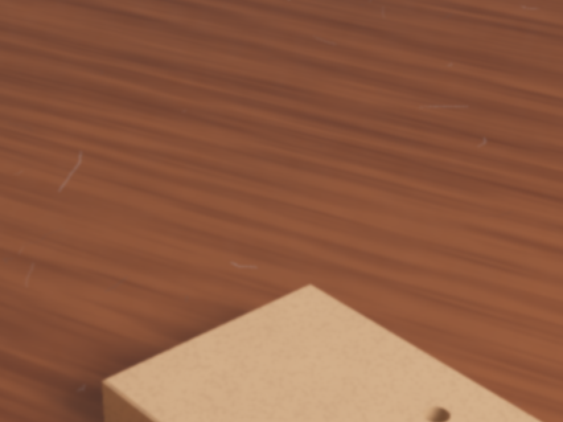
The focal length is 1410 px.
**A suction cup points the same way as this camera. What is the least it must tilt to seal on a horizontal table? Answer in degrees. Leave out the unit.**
61

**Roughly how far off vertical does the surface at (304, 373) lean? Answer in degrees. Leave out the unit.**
90

